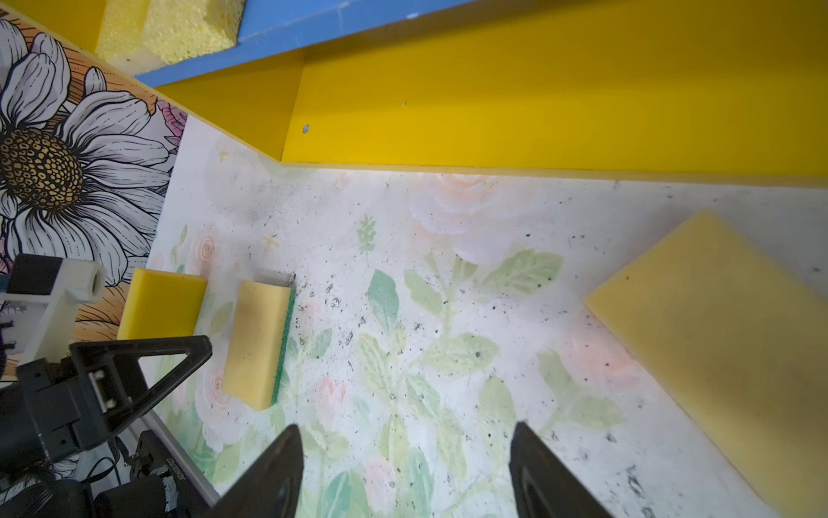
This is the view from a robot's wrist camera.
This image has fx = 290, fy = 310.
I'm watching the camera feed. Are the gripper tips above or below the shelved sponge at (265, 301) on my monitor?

below

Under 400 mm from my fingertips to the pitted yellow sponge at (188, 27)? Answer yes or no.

yes

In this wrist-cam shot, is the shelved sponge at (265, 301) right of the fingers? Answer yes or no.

no

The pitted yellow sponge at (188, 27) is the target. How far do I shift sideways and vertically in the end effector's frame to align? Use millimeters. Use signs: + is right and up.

-106, 125

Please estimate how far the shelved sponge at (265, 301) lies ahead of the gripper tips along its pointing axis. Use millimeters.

195

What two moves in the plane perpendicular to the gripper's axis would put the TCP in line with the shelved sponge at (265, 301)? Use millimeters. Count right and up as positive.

-141, -70

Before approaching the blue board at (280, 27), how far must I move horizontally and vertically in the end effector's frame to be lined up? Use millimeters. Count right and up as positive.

-55, 122

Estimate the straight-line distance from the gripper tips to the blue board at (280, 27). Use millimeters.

168

